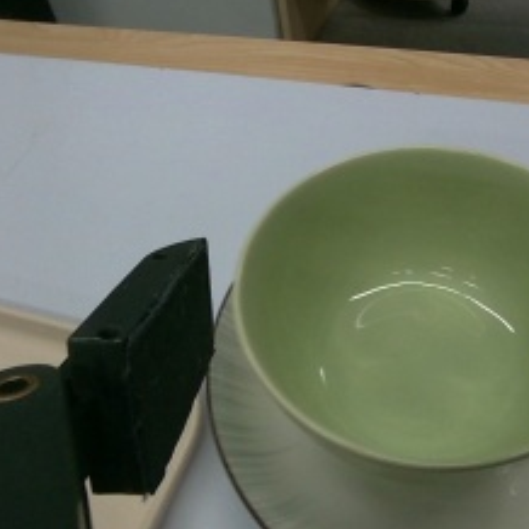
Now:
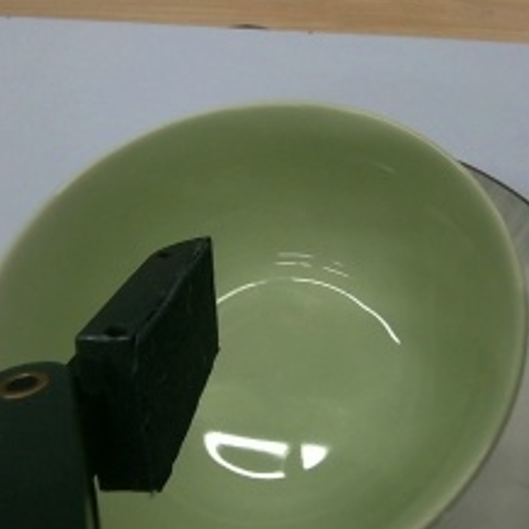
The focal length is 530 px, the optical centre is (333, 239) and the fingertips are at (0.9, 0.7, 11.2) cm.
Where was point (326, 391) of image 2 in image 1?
[453, 372]
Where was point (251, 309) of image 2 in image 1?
[390, 305]
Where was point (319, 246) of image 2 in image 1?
[451, 260]
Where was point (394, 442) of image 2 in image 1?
[511, 412]
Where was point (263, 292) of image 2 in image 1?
[400, 293]
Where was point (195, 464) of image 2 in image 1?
[351, 417]
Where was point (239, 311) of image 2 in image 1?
[381, 307]
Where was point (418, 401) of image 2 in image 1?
out of view
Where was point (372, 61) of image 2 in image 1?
[471, 120]
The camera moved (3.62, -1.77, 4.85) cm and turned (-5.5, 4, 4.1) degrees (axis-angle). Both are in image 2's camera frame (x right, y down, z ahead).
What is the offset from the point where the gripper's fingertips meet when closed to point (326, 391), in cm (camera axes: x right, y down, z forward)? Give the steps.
In image 1: (453, 372)
Lens distortion: small
With the camera's turn undone = (453, 372) rotated by (5.5, -4, -4.1) degrees = (420, 310)
Disparity in x = 420 − 326 = 94 px
Pixels from centre = 420 − 333 = 87 px
Depth = (focal length × move right − pixels from centre × move ahead) ÷ disparity = (530 × 3.62 − 87 × 4.85) ÷ 94 = (1918.6 − 421.95) ÷ 94 = 1496.65 ÷ 94 = 15.9 cm
Right of the camera = (x − centre x) × depth ÷ focal length = (326 − 333) × 15.9 ÷ 530 = -0.2 cm
Down from the camera = (y − centre y) × depth ÷ focal length = (391 − 239) × 15.9 ÷ 530 = 4.6 cm
Offset = (right, down, depth) − fingertips = (-0.2, 4.6, 15.9) − (0.9, 0.7, 11.2) = (-1.1, 3.9, 4.7) cm
If I closed now, would that point be between the fingertips? no
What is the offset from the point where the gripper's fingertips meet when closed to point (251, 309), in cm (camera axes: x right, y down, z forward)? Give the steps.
In image 1: (390, 305)
Lens distortion: small
With the camera's turn undone = (390, 305) rotated by (5.5, -4, -4.1) degrees = (355, 251)
Disparity in x = 355 − 251 = 104 px
Pixels from centre = 355 − 333 = 22 px
Depth = (focal length × move right − pixels from centre × move ahead) ÷ disparity = (530 × 3.62 − 22 × 4.85) ÷ 104 = (1918.6 − 106.7) ÷ 104 = 1811.9 ÷ 104 = 17.4 cm
Right of the camera = (x − centre x) × depth ÷ focal length = (251 − 333) × 17.4 ÷ 530 = -2.7 cm
Down from the camera = (y − centre y) × depth ÷ focal length = (309 − 239) × 17.4 ÷ 530 = 2.3 cm
Offset = (right, down, depth) − fingertips = (-2.7, 2.3, 17.4) − (0.9, 0.7, 11.2) = (-3.6, 1.6, 6.2) cm
If I closed now, would that point be between the fingertips? no
